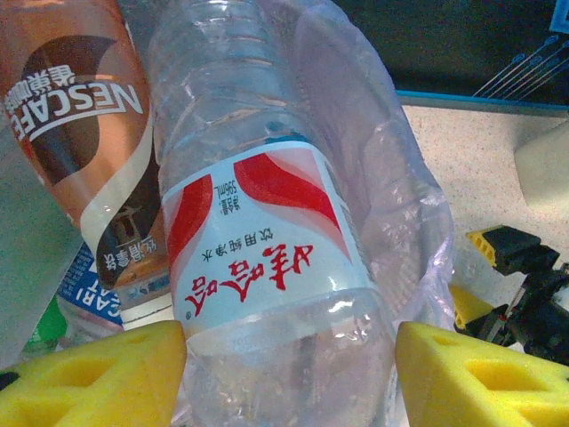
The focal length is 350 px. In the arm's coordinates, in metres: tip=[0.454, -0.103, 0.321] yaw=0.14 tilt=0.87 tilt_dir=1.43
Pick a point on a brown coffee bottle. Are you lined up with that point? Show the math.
Brown coffee bottle: at (80, 133)
Where the gripper would land if it went straight down: (289, 340)
Error right in the image ~ -0.070 m
Error up in the image ~ 0.068 m
Image right, in the arm's axes = (cos(yaw), sin(yaw)) = (cos(0.14), sin(0.14)) = (0.990, 0.140)
Image up, in the arm's axes = (-sin(yaw), cos(yaw)) = (-0.140, 0.990)
Move = error right * image right + error up * image up = -0.070 * (0.990, 0.140) + 0.068 * (-0.140, 0.990) = (-0.079, 0.058) m
Goal = tip + move = (0.454, -0.103) + (-0.079, 0.058) = (0.375, -0.045) m
Distance to move = sqrt((-0.079)**2 + 0.058**2) = 0.098 m
Lined up (within 0.02 m)? 0.098 >= 0.02, so no
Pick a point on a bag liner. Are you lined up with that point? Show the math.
Bag liner: at (391, 178)
Where the gripper would land if it went straight down: (289, 340)
Error right in the image ~ 0.047 m
Error up in the image ~ 0.061 m
Image right, in the arm's axes = (cos(yaw), sin(yaw)) = (cos(0.14), sin(0.14)) = (0.990, 0.140)
Image up, in the arm's axes = (-sin(yaw), cos(yaw)) = (-0.140, 0.990)
Move = error right * image right + error up * image up = 0.047 * (0.990, 0.140) + 0.061 * (-0.140, 0.990) = (0.038, 0.067) m
Goal = tip + move = (0.454, -0.103) + (0.038, 0.067) = (0.492, -0.036) m
Distance to move = sqrt(0.038**2 + 0.067**2) = 0.077 m
Lined up (within 0.02 m)? 0.077 >= 0.02, so no
